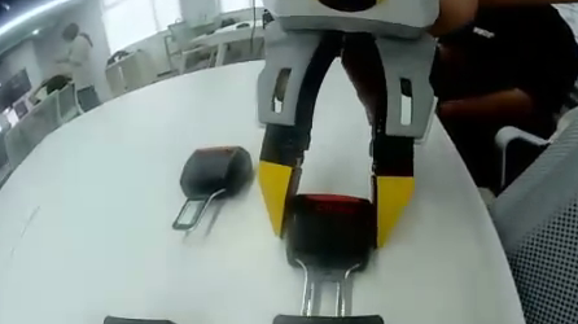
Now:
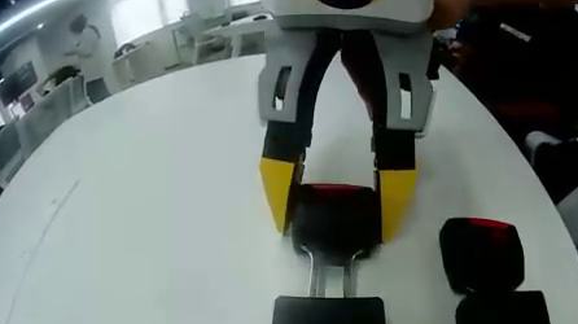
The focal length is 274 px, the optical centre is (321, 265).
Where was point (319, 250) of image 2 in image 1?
moved
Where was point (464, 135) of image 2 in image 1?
hidden
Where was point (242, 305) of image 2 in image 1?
[112, 313]
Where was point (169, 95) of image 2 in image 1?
[124, 114]
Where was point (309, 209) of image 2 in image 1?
moved
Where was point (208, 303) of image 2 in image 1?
[93, 310]
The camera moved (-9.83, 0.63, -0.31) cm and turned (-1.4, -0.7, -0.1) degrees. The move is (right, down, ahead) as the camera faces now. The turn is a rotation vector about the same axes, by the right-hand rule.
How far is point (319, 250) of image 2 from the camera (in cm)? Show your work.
In image 1: it moved, so can't triangulate
Estimated depth ≈ 15.8 cm
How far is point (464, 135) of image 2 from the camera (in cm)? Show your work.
In image 1: hidden, so can't triangulate
Estimated depth ≈ 26.1 cm
